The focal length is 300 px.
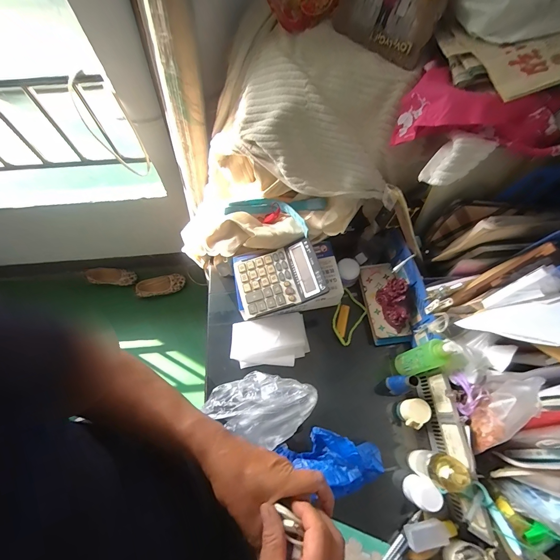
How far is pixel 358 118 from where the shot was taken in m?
0.515

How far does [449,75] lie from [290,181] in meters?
0.294

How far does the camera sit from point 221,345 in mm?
670

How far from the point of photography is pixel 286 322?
2.160 feet

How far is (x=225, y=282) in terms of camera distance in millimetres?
743

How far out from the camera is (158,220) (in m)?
1.337

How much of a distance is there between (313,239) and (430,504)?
0.512 meters

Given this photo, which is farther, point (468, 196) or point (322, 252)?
point (322, 252)

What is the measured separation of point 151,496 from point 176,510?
0.143ft

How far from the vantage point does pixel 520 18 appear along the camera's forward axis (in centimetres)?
40.3

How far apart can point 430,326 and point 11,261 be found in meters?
1.973

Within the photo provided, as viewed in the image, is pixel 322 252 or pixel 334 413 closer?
pixel 322 252

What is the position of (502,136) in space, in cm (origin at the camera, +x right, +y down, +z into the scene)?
(33.5, -21.6, 45.0)

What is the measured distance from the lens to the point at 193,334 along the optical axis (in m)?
1.555

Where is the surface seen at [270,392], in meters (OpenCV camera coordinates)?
(-0.018, 0.210, 0.557)

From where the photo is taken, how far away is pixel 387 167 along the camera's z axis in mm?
546

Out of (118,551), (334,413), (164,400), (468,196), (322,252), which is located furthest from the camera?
(334,413)

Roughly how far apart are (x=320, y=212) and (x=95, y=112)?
0.853 m

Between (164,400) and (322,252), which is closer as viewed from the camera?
(164,400)

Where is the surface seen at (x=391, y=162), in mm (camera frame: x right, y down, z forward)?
(202, -213, 541)

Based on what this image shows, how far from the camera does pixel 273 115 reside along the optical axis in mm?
525

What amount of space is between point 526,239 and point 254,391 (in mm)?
526

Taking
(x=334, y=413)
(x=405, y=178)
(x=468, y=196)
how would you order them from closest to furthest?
(x=468, y=196) → (x=405, y=178) → (x=334, y=413)
